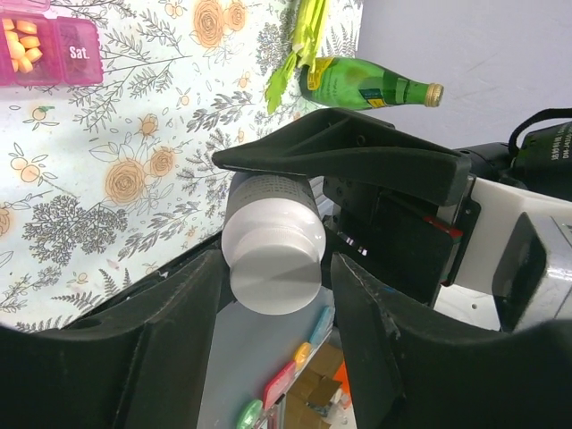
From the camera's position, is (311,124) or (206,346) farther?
(311,124)

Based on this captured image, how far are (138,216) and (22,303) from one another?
0.374 feet

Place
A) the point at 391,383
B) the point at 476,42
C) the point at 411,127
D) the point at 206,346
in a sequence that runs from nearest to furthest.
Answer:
the point at 391,383 < the point at 206,346 < the point at 476,42 < the point at 411,127

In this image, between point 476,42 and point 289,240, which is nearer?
point 289,240

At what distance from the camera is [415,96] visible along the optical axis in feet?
1.439

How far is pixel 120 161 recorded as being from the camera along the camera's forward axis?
30.1cm

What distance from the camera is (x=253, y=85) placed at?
0.415 metres

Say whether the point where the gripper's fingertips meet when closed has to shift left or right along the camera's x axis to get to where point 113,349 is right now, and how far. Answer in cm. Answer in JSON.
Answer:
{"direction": "left", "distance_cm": 2.6}

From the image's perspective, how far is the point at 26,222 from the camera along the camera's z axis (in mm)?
252

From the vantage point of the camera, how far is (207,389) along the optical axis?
0.552m

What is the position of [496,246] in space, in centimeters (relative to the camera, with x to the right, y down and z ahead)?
(10.0, 1.3, 15.9)

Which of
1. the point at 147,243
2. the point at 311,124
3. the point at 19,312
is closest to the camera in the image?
the point at 311,124

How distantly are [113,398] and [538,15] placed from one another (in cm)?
68.7

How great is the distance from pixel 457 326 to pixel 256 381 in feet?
2.340

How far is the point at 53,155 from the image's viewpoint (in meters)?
0.254

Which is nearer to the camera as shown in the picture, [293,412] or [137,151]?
[137,151]

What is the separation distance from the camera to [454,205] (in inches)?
5.95

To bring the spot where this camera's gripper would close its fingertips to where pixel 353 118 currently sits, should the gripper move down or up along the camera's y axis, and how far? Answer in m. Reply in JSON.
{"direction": "up", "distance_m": 0.073}

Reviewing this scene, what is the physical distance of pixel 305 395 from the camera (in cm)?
207.5

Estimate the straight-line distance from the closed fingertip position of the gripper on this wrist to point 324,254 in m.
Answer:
0.067

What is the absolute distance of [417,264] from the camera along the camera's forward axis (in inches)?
7.21

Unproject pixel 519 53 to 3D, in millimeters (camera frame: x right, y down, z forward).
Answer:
(372, -254, 534)

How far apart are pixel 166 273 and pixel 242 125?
195 millimetres

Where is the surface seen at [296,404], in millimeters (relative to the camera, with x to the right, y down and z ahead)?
(101, 1095, 2044)

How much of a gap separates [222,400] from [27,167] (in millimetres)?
515

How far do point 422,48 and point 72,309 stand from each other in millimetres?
642

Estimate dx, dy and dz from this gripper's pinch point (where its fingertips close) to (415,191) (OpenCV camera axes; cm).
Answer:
(6.2, -3.0, 0.7)
